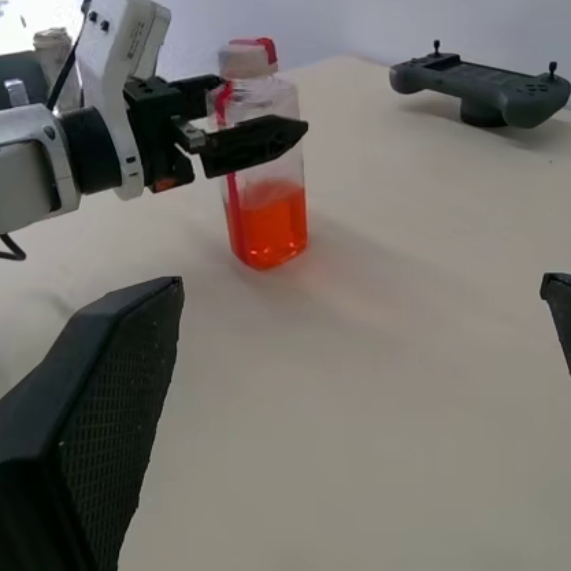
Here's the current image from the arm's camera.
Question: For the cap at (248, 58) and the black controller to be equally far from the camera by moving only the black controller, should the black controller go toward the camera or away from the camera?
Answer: toward the camera

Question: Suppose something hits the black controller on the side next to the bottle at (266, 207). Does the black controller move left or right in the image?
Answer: right

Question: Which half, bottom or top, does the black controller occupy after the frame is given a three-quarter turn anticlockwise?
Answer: bottom

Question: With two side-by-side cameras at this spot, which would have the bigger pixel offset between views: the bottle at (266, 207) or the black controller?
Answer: the bottle

